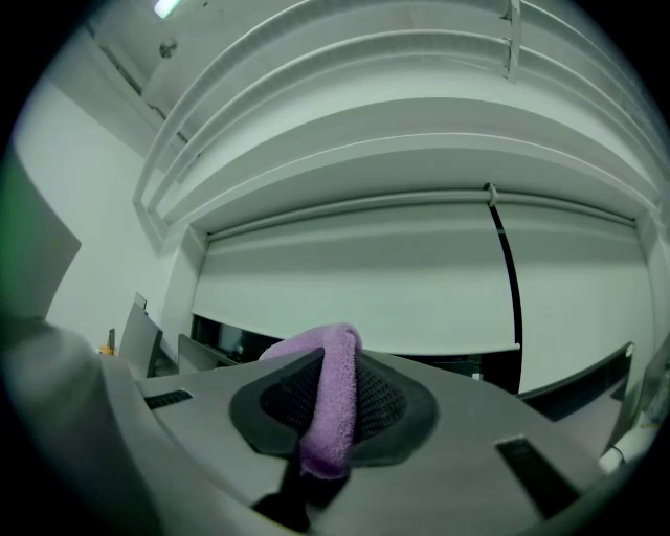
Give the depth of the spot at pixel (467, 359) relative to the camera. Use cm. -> About 39.0 cm.
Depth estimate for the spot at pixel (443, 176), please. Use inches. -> 19.9 in.
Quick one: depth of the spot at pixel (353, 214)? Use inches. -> About 27.5 in.
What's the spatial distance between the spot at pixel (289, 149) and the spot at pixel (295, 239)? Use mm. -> Straight line: 458 mm.
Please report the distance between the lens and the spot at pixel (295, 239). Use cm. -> 76.4 cm.
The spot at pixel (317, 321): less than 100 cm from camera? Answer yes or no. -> yes
